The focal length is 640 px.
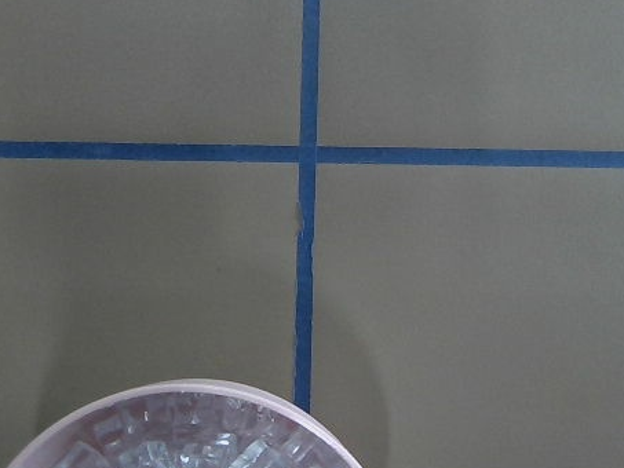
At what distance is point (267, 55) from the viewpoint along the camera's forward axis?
37.2 centimetres

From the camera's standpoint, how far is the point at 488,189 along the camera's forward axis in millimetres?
378

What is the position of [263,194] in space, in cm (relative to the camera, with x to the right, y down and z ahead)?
(-2.9, -2.3, 37.6)

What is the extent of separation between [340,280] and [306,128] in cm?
9.2

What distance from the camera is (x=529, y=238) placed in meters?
0.380

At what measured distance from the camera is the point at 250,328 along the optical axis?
380 millimetres

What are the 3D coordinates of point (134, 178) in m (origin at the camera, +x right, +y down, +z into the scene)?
(-0.105, -0.033, 0.374)

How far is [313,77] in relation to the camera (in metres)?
0.373

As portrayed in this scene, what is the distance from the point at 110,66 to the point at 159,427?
20.6 cm

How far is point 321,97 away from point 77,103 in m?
0.144

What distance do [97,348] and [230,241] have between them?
0.332 ft

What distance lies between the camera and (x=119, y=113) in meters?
0.372

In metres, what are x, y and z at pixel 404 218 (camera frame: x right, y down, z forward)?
(0.055, -0.009, 0.378)

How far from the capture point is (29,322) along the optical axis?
0.378 metres

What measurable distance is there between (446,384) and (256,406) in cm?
11.9

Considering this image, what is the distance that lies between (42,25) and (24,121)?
5.8 cm

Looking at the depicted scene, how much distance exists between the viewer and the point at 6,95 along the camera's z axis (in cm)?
37.1

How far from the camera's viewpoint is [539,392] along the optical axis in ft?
1.262
